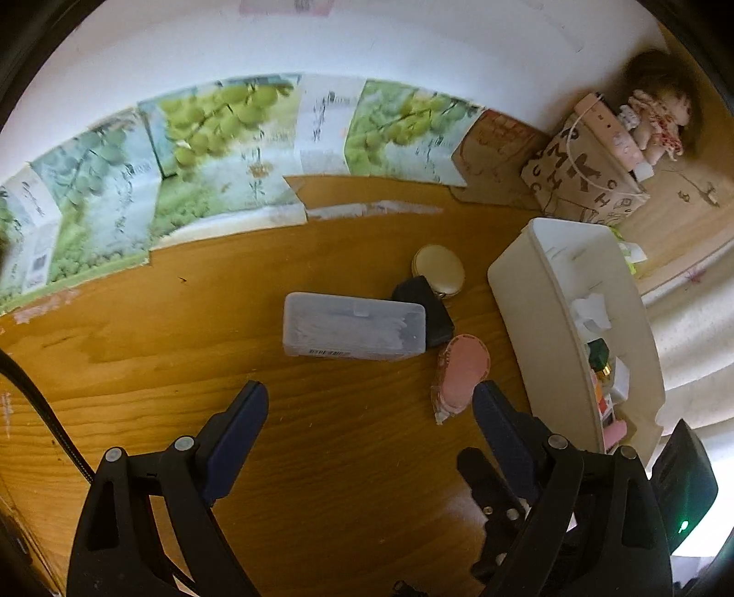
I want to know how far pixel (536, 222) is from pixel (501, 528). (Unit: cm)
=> 23.3cm.
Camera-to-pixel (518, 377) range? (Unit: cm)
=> 24.9cm.
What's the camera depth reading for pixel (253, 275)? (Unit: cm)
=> 21.4cm.
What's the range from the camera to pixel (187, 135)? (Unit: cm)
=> 19.0cm.
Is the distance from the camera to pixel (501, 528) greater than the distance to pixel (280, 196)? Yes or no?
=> No.
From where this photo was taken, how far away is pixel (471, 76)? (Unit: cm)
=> 21.3cm.
